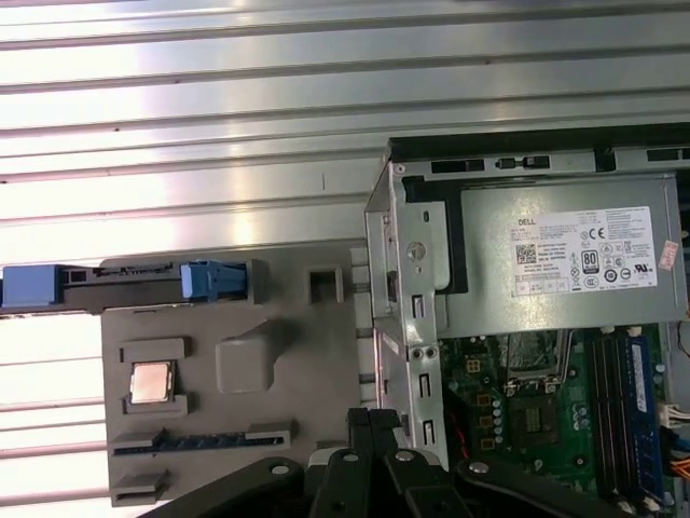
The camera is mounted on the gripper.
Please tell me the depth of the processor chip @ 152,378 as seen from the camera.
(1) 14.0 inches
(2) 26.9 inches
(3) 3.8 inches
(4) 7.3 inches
(1)
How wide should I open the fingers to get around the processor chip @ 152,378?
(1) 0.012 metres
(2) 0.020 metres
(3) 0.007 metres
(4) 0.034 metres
(4)
